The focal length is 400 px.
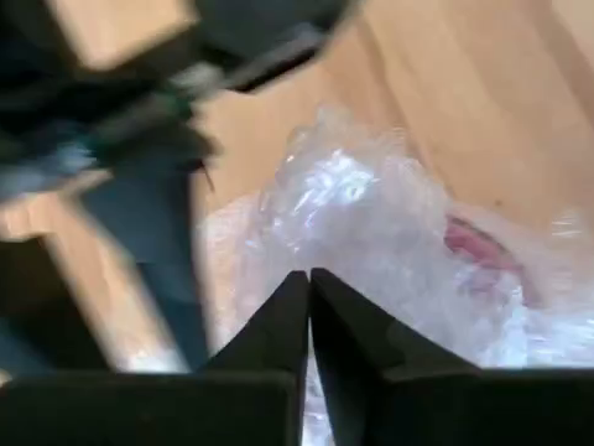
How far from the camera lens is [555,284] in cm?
22.9

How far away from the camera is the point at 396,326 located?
7.4cm

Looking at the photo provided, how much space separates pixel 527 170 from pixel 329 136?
0.116 meters

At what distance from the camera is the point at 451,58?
0.836 ft

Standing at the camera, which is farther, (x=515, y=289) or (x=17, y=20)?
(x=515, y=289)

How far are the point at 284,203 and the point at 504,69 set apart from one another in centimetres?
15.6

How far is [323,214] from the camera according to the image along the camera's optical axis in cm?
24.3

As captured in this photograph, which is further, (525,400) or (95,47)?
(95,47)

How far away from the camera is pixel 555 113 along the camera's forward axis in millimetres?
243

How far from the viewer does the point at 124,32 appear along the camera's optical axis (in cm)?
27.9

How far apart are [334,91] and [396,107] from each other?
1.58 inches

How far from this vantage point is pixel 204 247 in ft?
0.824

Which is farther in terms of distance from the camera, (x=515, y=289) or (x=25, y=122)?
(x=515, y=289)

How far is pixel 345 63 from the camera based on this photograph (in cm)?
26.2

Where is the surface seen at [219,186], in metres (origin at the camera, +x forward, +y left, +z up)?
(0.257, 0.050, 0.024)

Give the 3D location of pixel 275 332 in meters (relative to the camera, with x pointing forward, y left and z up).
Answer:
(0.069, 0.004, -0.019)

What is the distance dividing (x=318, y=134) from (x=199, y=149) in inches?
5.72

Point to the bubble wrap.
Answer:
(355,211)
